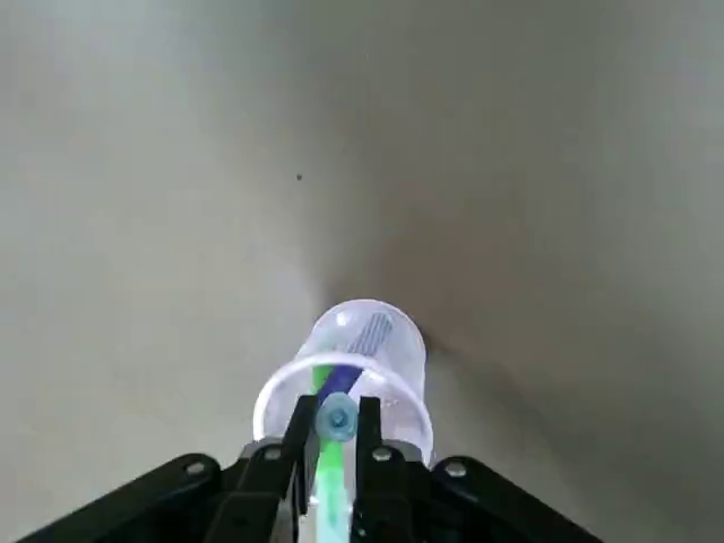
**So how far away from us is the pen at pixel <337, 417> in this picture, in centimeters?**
15.9 cm

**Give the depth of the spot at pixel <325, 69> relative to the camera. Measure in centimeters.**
26.3 cm

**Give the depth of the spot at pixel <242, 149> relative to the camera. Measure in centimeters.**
28.3 cm

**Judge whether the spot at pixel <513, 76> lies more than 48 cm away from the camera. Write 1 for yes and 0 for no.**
0

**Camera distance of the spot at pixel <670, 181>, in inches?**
10.0 in

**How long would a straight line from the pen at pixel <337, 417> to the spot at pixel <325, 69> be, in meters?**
0.205 m

